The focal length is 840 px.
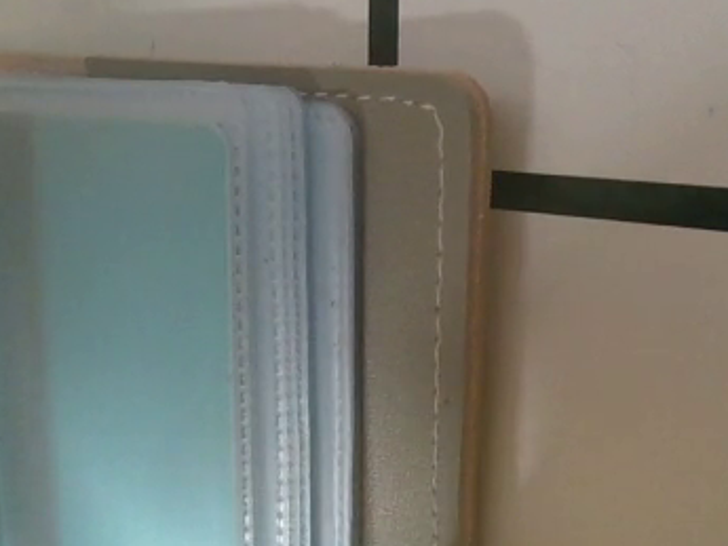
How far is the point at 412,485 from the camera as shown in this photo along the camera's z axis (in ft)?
0.29

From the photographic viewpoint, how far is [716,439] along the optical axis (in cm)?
7.6

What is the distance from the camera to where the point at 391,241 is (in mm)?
86

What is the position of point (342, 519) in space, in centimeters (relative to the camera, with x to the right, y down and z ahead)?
(-0.2, 2.8, 9.3)

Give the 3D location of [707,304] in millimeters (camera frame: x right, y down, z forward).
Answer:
(32, 3, 75)

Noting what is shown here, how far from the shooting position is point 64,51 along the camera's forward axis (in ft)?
0.41

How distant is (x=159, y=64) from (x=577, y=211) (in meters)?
0.06

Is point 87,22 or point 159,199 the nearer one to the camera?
point 159,199

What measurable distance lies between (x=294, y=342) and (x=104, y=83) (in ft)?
0.13

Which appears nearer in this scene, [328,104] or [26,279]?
[328,104]

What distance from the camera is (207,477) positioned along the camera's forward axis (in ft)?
0.32

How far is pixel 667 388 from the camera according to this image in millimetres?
78

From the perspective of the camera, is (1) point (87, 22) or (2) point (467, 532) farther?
(1) point (87, 22)

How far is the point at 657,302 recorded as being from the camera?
3.05 inches

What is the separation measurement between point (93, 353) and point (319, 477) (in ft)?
0.11

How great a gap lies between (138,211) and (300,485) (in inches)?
1.41

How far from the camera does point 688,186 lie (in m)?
0.07

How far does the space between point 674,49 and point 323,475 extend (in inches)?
2.21

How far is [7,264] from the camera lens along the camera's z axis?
0.12 m

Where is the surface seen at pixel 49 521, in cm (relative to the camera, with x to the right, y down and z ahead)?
(-4.4, 3.5, 11.8)
